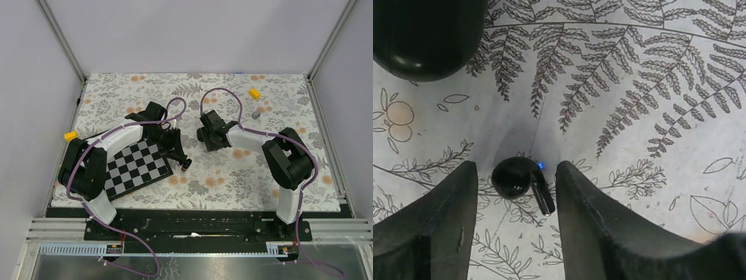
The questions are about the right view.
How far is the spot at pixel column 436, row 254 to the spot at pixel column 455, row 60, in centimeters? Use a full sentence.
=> A string stretched from the spot at pixel column 436, row 254 to the spot at pixel column 455, row 60 would measure 6.4 centimeters.
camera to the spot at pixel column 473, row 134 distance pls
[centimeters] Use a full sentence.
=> The spot at pixel column 473, row 134 sits 14.6 centimeters from the camera.
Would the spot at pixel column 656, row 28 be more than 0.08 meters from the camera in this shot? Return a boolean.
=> True
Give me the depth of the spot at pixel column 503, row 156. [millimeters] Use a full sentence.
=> The spot at pixel column 503, row 156 is at a depth of 151 millimeters.
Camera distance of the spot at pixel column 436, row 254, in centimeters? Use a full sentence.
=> From where the picture was taken, the spot at pixel column 436, row 254 is about 7.7 centimeters away.
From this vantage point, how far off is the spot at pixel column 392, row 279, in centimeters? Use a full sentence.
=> From where the picture was taken, the spot at pixel column 392, row 279 is about 5.1 centimeters away.
